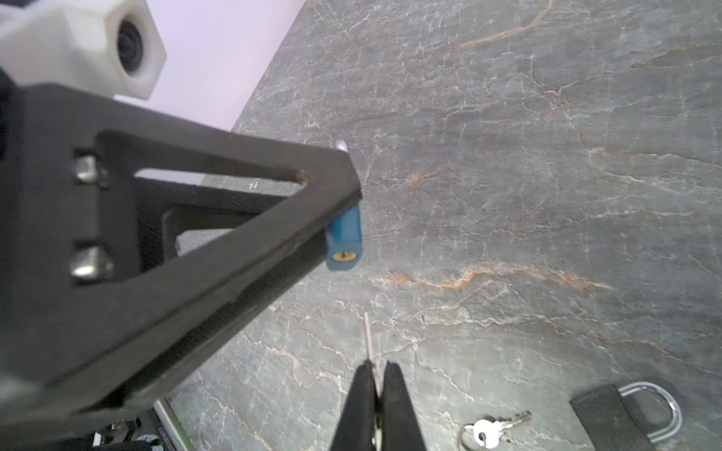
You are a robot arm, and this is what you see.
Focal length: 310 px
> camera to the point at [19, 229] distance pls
6.2 cm
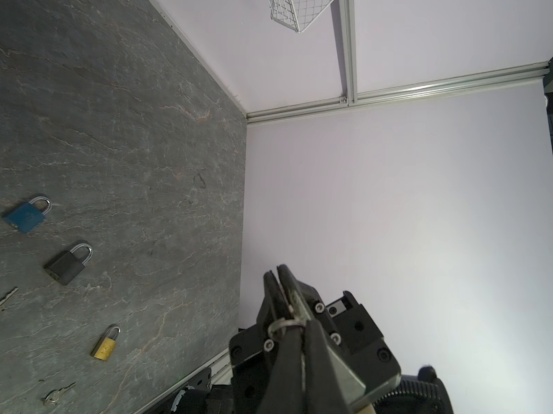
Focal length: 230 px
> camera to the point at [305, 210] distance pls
79.3 cm
